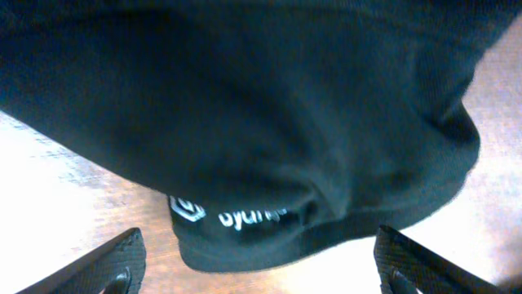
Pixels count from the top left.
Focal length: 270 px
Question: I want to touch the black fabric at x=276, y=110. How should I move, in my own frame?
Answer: right by 7 millimetres, up by 38 millimetres, forward by 32 millimetres

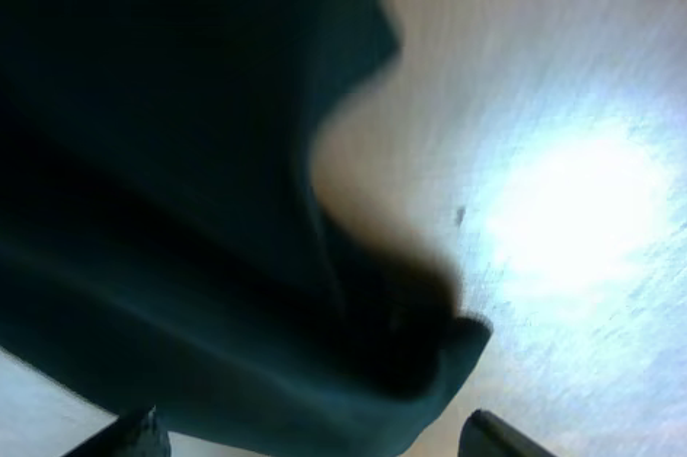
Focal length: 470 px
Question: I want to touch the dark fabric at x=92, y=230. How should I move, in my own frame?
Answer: left by 74 millimetres, up by 15 millimetres, forward by 75 millimetres

